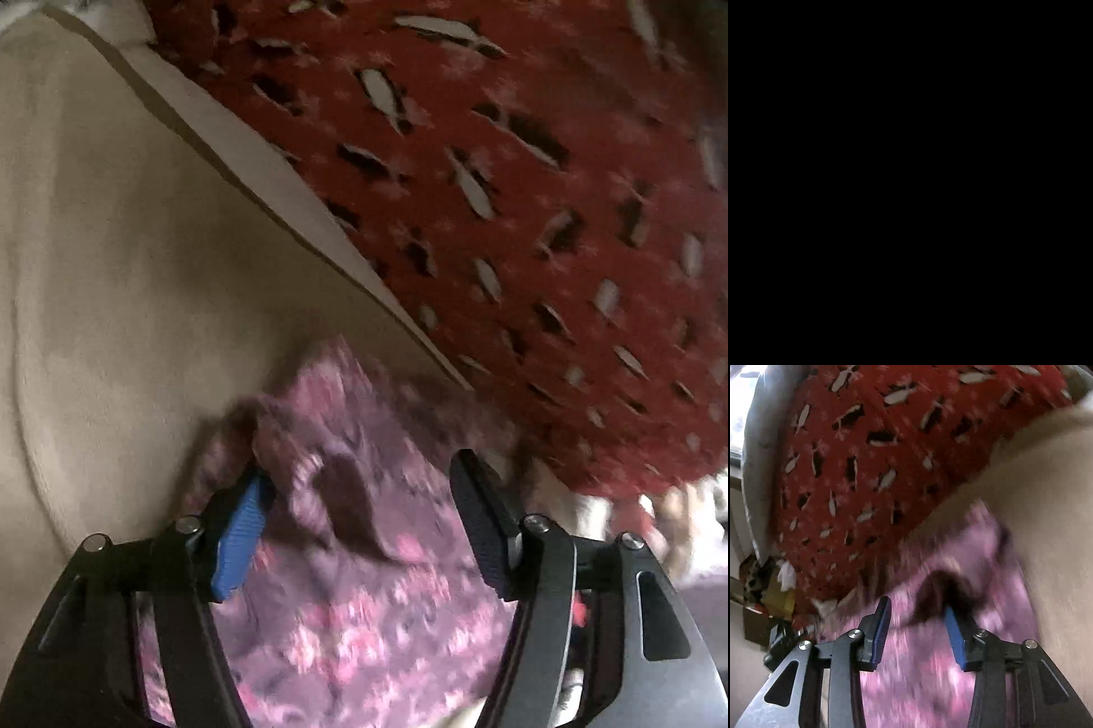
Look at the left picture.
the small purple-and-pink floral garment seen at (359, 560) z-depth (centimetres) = 15.7
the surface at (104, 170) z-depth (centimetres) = 10.7
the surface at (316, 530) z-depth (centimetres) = 14.1
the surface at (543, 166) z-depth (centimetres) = 15.0
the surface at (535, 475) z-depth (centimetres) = 31.7
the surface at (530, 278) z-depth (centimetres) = 21.9
